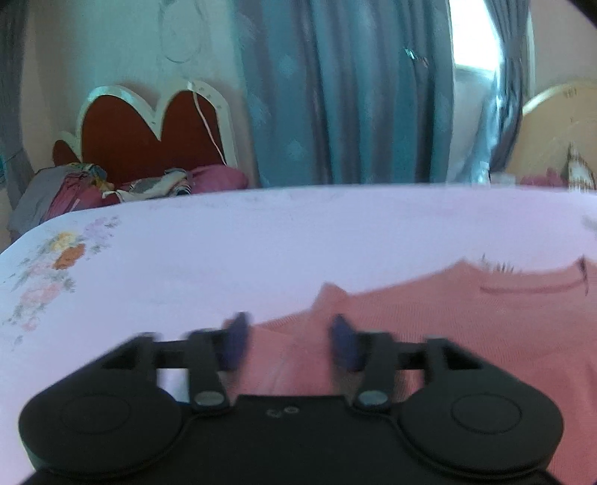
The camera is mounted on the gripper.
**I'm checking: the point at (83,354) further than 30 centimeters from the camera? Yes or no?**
no

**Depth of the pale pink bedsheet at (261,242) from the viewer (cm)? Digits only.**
27.6

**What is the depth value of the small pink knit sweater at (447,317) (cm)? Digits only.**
17.0

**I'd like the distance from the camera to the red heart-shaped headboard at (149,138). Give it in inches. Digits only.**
46.7

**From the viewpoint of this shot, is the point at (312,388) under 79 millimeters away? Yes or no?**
no

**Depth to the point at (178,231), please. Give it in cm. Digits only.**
31.6

